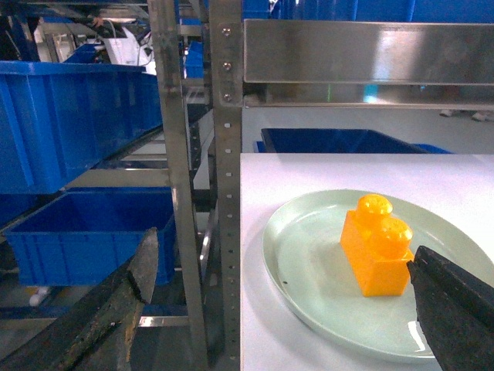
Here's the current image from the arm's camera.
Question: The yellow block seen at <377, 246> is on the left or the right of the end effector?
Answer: Right.

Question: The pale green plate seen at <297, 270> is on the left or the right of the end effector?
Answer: Right.

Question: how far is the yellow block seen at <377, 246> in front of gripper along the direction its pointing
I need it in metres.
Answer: Approximately 0.094 metres.

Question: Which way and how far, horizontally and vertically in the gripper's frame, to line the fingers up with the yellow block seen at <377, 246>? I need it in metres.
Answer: Right by 0.079 metres; down by 0.074 metres.

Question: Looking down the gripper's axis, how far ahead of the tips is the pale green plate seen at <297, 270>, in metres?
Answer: Approximately 0.113 metres.

